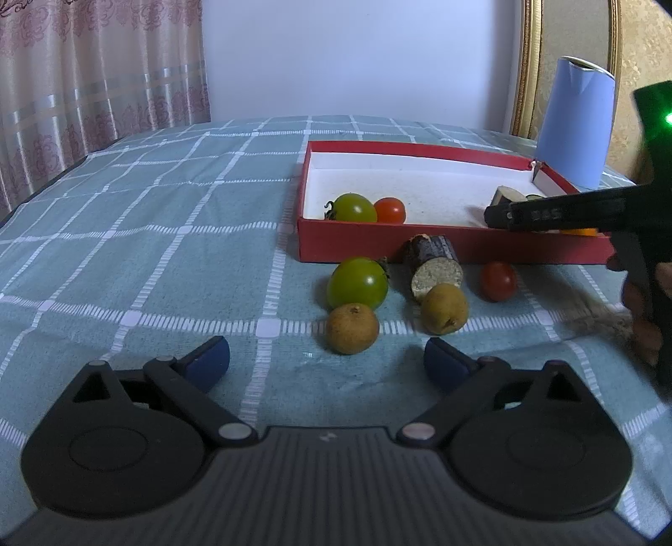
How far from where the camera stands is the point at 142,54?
0.805 meters

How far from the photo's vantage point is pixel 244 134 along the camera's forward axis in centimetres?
49.8

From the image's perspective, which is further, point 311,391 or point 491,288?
point 491,288

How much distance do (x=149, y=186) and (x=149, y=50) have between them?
974 mm

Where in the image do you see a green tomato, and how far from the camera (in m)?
(357, 283), 0.163 m

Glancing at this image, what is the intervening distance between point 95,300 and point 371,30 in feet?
3.734

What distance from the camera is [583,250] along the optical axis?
0.680ft

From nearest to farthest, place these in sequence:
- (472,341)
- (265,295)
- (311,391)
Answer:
1. (311,391)
2. (472,341)
3. (265,295)

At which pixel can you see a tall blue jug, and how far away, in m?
[577,126], 0.364 m

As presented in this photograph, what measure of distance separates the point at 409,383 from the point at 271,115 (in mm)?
1232

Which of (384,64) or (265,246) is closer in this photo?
(265,246)

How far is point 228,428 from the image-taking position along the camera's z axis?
0.061 m

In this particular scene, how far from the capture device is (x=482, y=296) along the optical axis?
0.629 feet

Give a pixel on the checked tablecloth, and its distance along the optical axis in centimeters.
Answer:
[168,251], 22.5 centimeters

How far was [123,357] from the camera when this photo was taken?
14.2 centimetres

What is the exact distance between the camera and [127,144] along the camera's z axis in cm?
54.4

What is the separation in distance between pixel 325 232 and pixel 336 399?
0.105 m

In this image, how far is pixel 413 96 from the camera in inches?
38.45

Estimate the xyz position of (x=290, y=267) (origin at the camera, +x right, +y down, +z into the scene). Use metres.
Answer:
(-0.024, 0.002, 0.211)

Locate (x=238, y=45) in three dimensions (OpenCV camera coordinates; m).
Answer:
(-0.351, -0.875, 0.991)

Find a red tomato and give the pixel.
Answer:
[499,280]
